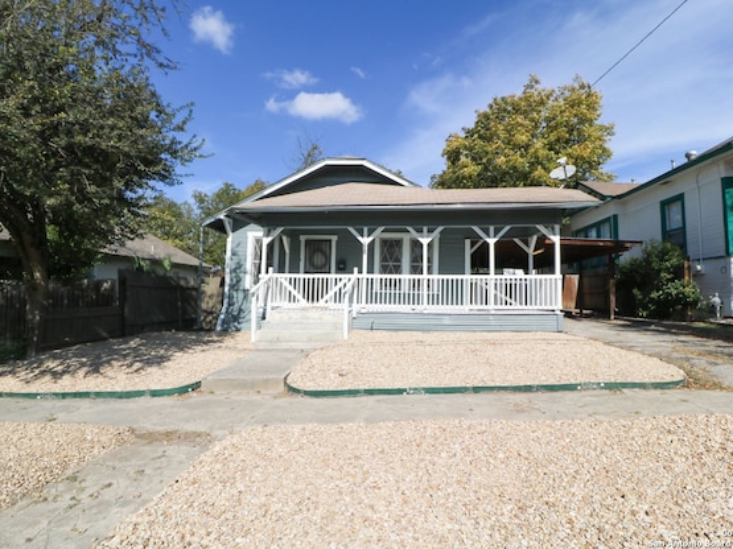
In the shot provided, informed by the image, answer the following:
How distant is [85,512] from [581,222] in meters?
22.9

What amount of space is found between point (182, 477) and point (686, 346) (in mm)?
9732

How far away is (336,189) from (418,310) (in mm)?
5428

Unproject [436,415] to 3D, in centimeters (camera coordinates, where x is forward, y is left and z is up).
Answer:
(465, -82, -165)

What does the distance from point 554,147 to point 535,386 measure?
23.3 meters

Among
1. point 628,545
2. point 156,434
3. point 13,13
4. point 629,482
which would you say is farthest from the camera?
point 13,13

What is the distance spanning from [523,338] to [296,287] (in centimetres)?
653

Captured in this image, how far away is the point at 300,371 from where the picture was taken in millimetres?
6580

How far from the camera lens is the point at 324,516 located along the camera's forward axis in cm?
253

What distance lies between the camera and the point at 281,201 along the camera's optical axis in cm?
1228

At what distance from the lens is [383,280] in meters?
11.6

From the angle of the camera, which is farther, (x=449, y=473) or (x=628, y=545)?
(x=449, y=473)

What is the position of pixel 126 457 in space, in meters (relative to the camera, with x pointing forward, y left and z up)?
(3.73, 2.25, -1.71)

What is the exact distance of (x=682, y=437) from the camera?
144 inches

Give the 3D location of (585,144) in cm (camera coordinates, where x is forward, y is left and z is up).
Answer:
(2388, -1324, 786)

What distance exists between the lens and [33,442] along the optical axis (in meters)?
4.07

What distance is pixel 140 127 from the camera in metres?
7.44

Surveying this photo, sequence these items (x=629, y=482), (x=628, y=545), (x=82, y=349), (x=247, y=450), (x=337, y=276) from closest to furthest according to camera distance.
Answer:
(x=628, y=545)
(x=629, y=482)
(x=247, y=450)
(x=82, y=349)
(x=337, y=276)

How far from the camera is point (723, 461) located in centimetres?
315

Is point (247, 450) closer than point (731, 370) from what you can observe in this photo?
Yes

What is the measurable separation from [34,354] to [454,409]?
28.3 feet

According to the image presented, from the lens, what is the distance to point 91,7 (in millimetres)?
7543

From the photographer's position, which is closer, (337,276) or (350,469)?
(350,469)
